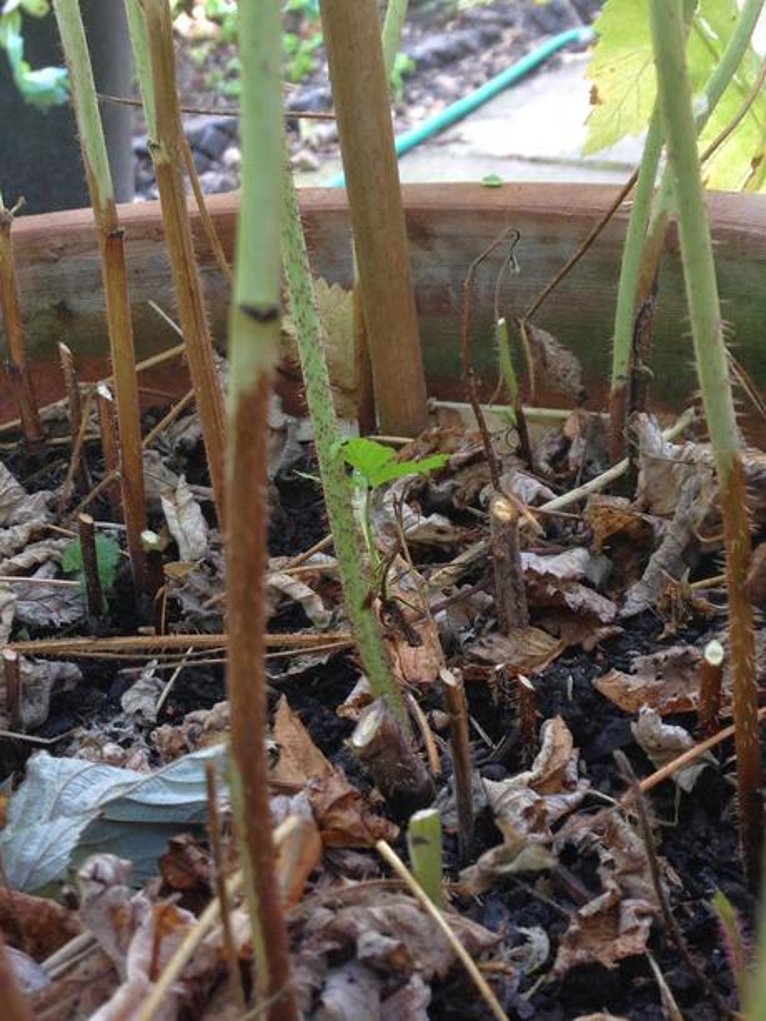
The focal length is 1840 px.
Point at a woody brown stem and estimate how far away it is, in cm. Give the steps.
Position in the image: (460, 757)
Edge pixels: (450, 670), (467, 858)
Apparent span = √((467 - 450)² + (858 - 670)²) = 189 px
Real span ≈ 5.4 cm
Depth = focal length × real span / apparent span = 1840 × 5.4 / 189 = 52.6 cm
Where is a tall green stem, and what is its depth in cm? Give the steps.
Position in the image: (333, 465)
Edge pixels: (288, 175), (403, 725)
Apparent span = √((403 - 288)² + (725 - 175)²) = 562 px
Real span ≈ 16.7 cm
Depth = focal length × real span / apparent span = 1840 × 16.7 / 562 = 54.7 cm
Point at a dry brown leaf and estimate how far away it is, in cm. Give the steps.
Position in the image: (387, 935)
Edge pixels: (302, 928), (495, 943)
Apparent span = √((495 - 302)² + (943 - 928)²) = 194 px
Real span ≈ 5.2 cm
Depth = focal length × real span / apparent span = 1840 × 5.2 / 194 = 49.3 cm
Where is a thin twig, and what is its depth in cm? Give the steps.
Position in the image: (661, 886)
Edge pixels: (618, 750), (725, 1016)
Apparent span = √((725 - 618)² + (1016 - 750)²) = 287 px
Real span ≈ 7.5 cm
Depth = focal length × real span / apparent span = 1840 × 7.5 / 287 = 48.1 cm
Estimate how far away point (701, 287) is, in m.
0.47
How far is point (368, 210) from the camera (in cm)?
74.0
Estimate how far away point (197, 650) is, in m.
0.67
